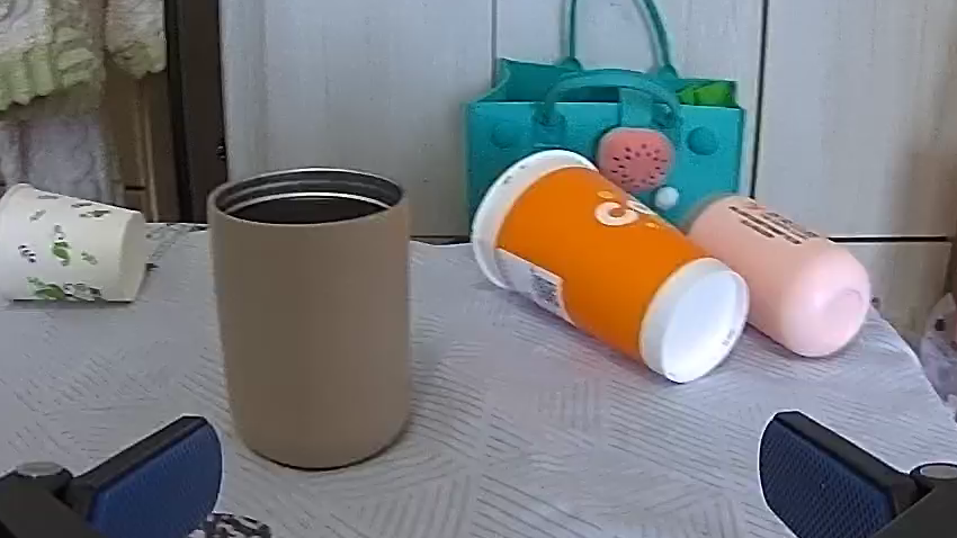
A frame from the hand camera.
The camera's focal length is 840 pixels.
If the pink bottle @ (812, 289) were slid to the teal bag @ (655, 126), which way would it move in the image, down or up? up
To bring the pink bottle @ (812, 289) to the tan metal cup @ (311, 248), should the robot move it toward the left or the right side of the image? left
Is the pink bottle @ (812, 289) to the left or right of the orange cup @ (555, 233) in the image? right
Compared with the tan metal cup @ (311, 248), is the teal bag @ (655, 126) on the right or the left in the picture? right
